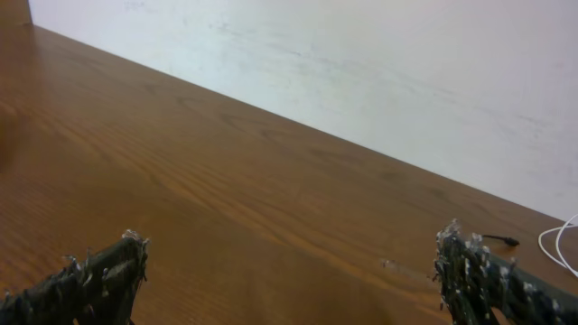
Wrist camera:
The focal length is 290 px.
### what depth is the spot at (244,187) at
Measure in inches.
around 16.1 in

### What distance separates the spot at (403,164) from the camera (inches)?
around 22.8 in

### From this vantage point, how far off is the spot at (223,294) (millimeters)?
around 267 mm

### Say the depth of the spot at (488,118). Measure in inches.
around 20.1 in

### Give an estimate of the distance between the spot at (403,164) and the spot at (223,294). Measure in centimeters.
around 44.2 cm

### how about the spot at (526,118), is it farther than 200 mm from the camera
yes

